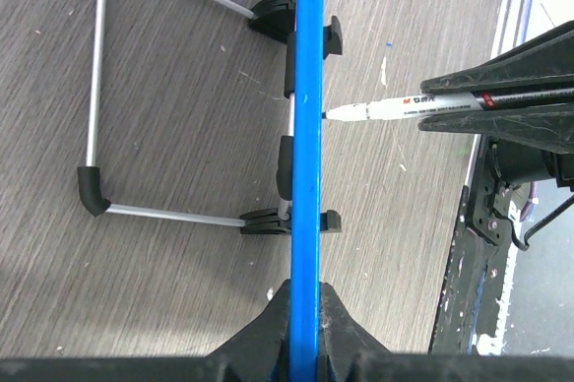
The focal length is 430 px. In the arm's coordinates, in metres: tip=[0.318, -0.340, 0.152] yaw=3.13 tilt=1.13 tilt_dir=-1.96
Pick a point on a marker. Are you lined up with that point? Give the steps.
Marker: pixel (417, 105)
Where the gripper would land if it went straight down: (170, 290)
Gap right in the image ≈ 0.067 m
Gap up in the image ≈ 0.087 m
Image right, in the arm's axes = (cos(yaw), sin(yaw)) = (cos(3.13), sin(3.13)) = (-1.000, 0.012)
Image up, in the arm's axes = (-sin(yaw), cos(yaw)) = (-0.012, -1.000)
Move = gap right × image right + gap up × image up = 0.067 × (-1.000, 0.012) + 0.087 × (-0.012, -1.000) = (-0.068, -0.086) m
Target = tip + move = (0.318, -0.340) + (-0.068, -0.086) = (0.250, -0.426) m
Length of the move = √((-0.068)² + (-0.086)²) = 0.110 m
Lined up (within 0.02 m)? 0.110 ≥ 0.02, so no
